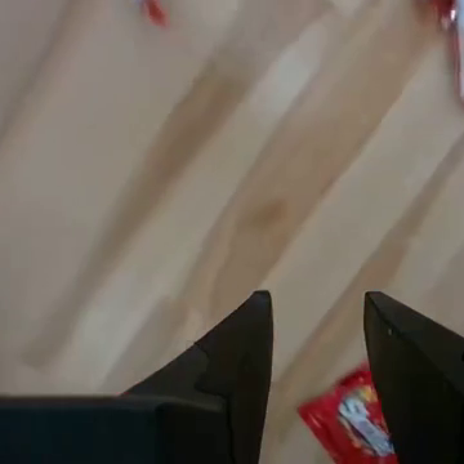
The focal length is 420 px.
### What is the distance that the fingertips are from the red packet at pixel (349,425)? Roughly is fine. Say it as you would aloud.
one hundred ninety-seven millimetres

